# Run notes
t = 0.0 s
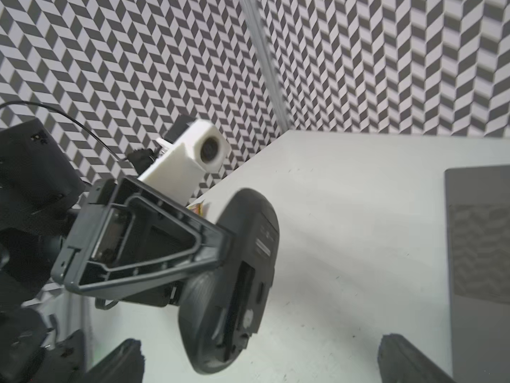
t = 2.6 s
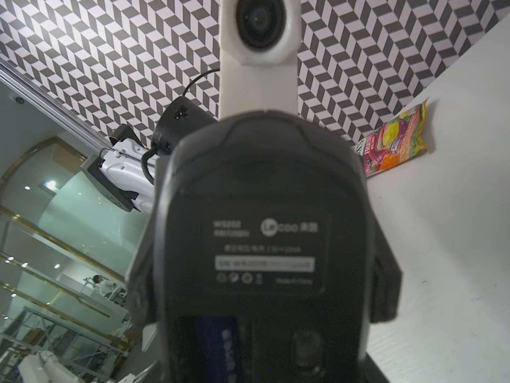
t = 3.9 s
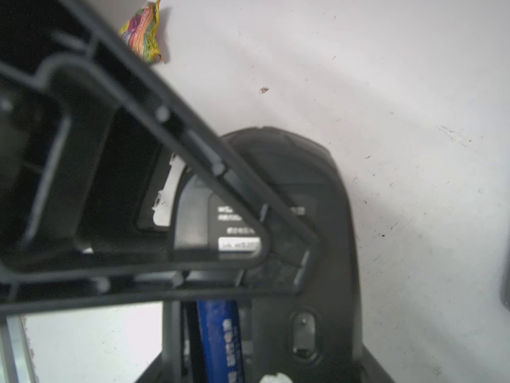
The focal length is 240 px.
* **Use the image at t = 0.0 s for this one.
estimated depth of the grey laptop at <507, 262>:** 0.253 meters
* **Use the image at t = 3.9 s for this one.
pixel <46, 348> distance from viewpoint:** 0.179 meters
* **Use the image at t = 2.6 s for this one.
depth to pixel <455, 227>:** 0.285 meters
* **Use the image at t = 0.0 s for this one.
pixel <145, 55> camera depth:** 0.556 meters
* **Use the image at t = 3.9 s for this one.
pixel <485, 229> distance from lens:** 0.194 meters
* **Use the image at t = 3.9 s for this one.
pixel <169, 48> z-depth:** 0.348 meters
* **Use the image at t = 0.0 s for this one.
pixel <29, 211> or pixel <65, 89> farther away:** Pixel <65, 89>
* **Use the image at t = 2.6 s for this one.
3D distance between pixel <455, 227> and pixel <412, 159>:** 0.139 meters
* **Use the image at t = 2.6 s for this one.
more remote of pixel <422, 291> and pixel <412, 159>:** Pixel <412, 159>
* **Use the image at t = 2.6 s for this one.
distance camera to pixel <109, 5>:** 0.461 meters
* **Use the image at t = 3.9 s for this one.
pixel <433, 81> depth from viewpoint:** 0.265 meters
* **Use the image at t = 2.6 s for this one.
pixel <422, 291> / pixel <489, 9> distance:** 0.506 meters
